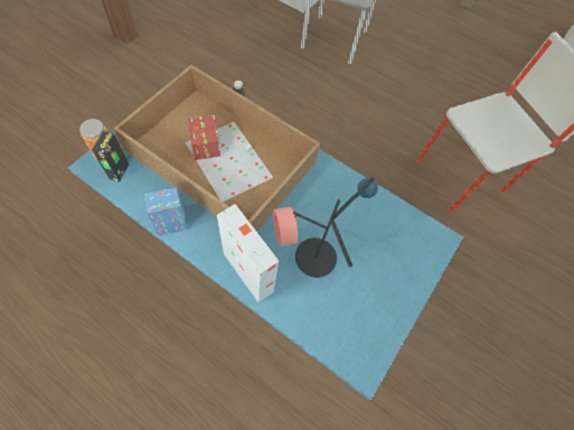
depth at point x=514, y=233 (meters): 2.4
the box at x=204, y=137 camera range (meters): 1.4
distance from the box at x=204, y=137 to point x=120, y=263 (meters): 1.1
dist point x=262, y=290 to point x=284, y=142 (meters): 0.6
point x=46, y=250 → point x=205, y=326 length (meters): 1.0
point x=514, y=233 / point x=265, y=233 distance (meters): 1.8
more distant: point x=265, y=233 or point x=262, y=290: point x=265, y=233
